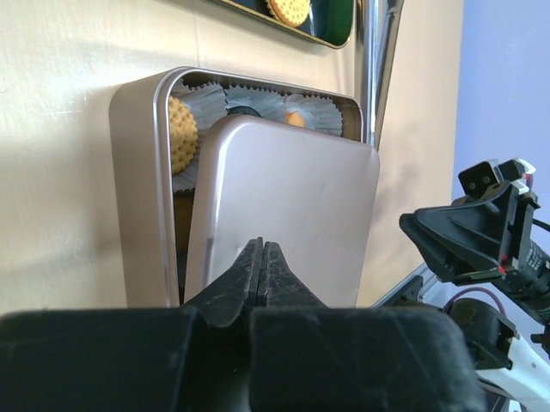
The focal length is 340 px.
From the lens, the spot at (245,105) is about 227 millimeters away.
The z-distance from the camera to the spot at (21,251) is 161 millimeters.
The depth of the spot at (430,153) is 556 millimeters.
